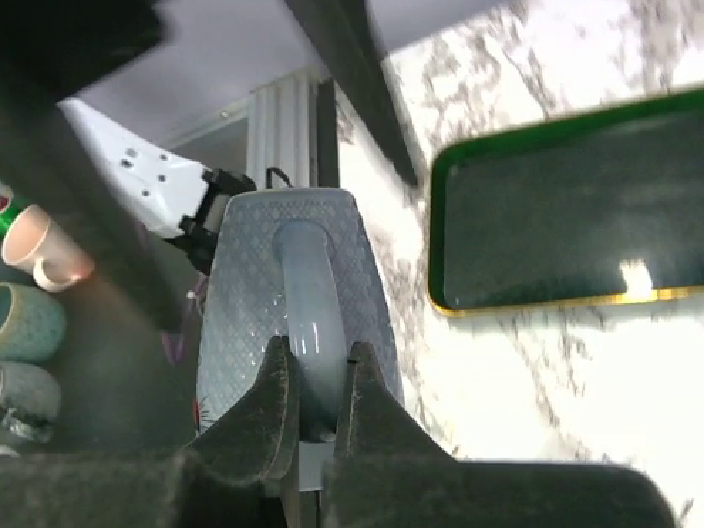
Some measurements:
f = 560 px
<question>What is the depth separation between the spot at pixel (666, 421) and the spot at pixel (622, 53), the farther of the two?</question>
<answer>14.6 cm</answer>
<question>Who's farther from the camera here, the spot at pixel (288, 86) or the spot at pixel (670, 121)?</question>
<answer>The spot at pixel (288, 86)</answer>
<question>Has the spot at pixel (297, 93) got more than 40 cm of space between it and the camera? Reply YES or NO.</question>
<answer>YES</answer>
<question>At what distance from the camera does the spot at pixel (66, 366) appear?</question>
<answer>70.5 cm</answer>
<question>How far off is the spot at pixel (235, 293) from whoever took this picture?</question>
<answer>16.7 cm</answer>
